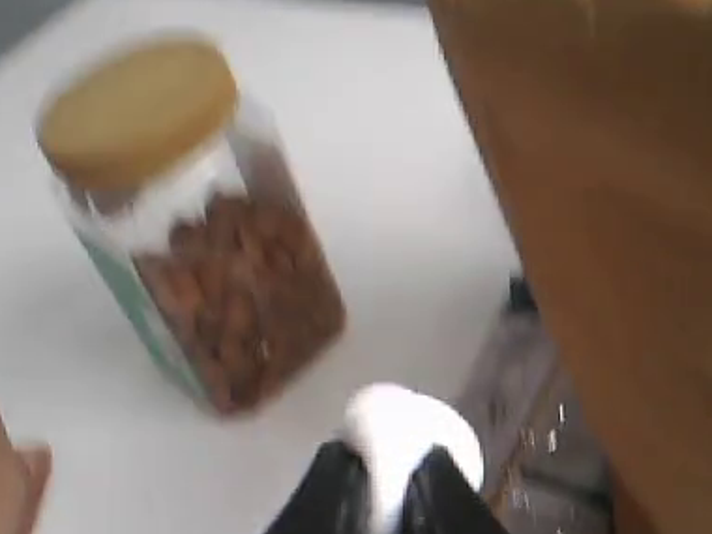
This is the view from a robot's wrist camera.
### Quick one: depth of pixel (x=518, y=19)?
Roughly 20.7 centimetres from the viewpoint.

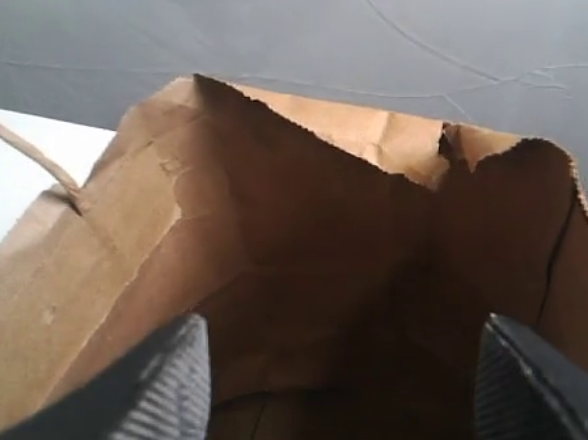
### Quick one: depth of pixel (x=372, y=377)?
Roughly 41.7 centimetres from the viewpoint.

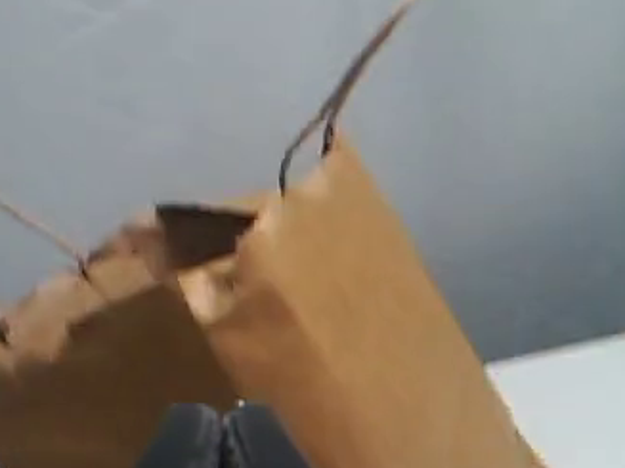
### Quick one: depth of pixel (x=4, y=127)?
Roughly 104.7 centimetres from the viewpoint.

